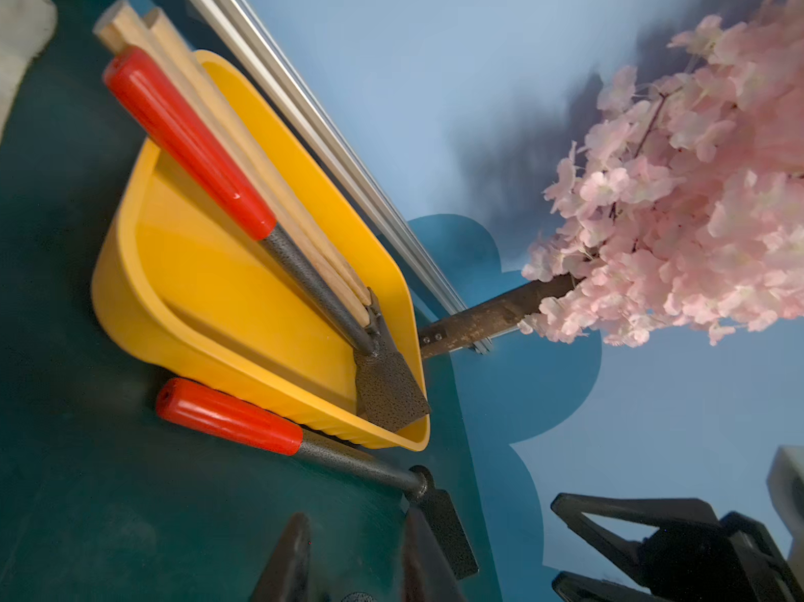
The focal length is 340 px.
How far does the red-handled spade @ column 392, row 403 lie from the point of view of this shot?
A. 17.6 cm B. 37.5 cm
B.
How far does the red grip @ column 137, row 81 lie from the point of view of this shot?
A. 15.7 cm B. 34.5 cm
A.
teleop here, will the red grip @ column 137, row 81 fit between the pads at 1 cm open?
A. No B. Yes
A.
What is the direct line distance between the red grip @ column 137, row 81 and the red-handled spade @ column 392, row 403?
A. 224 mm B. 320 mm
B.
